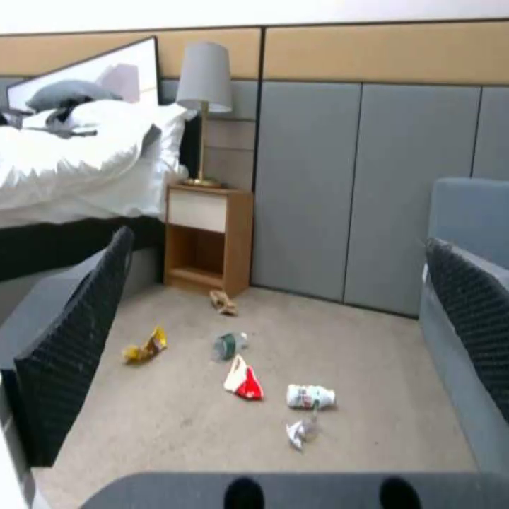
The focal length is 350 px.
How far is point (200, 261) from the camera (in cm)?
216.0
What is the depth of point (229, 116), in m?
2.04
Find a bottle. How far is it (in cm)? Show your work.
Location: (302, 396)
Edges: (286, 396), (335, 397)
Size in the image = sqrt((335 - 286)**2 + (397 - 396)**2) = 49 px
Actual size ~ 14.4 cm
Depth = focal length * actual size / size in the image = 350 * 14.4 / 49 = 102.9 cm
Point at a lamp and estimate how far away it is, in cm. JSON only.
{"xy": [203, 90], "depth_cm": 178.8}
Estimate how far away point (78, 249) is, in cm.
136.1
